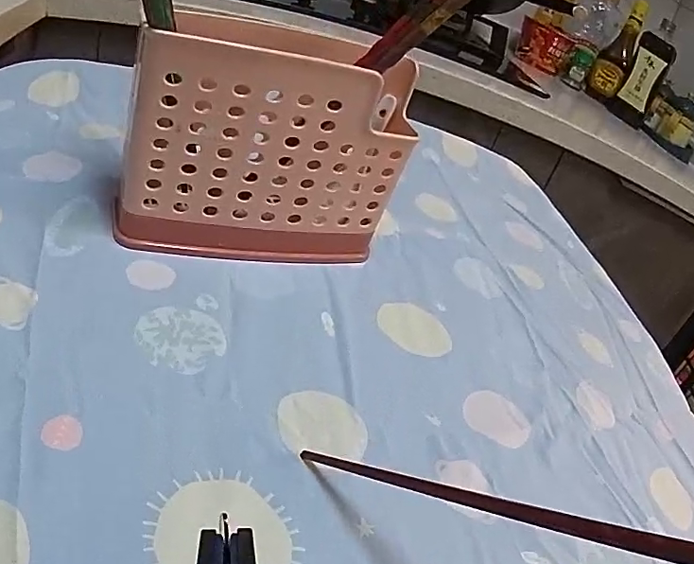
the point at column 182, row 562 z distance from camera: 21.0 centimetres.
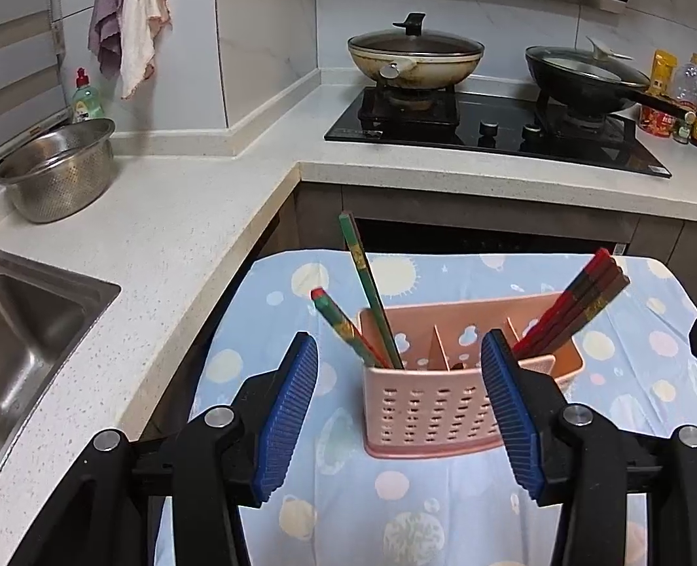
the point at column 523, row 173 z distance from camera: 64.6 centimetres.
